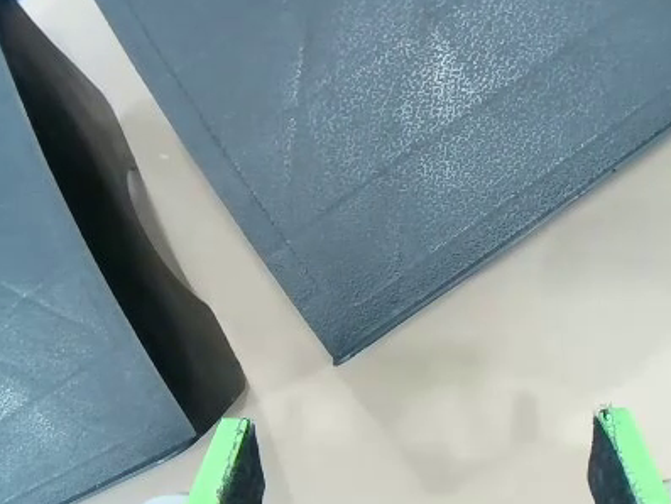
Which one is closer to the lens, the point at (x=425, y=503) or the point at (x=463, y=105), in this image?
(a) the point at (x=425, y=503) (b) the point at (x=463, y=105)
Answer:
b
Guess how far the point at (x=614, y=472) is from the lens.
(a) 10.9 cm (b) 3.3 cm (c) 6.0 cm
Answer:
a
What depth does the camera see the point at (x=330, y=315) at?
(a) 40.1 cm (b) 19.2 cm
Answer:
b
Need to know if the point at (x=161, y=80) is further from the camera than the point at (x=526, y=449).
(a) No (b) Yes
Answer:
a
